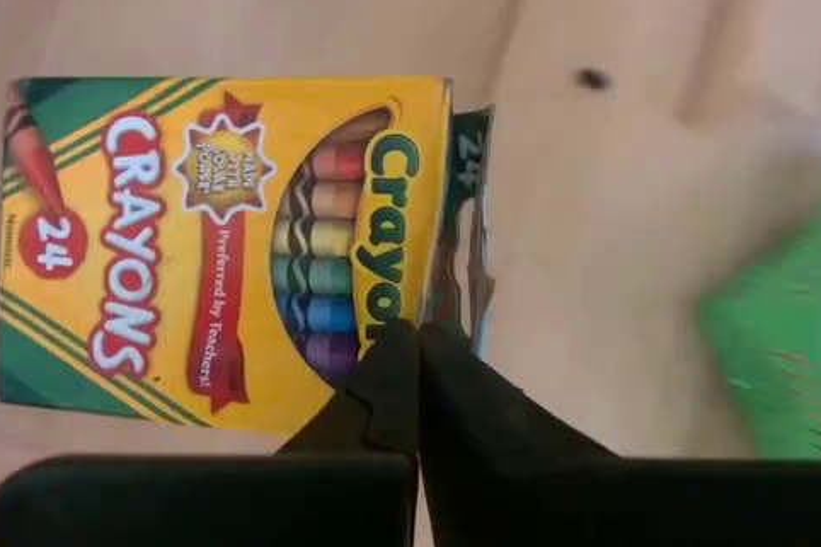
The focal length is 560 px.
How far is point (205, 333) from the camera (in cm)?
11.0
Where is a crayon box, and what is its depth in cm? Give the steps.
Location: (230, 208)
Opposite edges: (233, 426), (249, 80)
Apparent size = √((249 − 233)² + (426 − 80)²) = 346 px
Physical size ≈ 6.9 cm
Distance from the camera = focal length × physical size ÷ apparent size = 560 × 6.9 ÷ 346 = 11.2 cm
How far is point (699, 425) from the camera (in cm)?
20.1
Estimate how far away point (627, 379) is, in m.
0.193
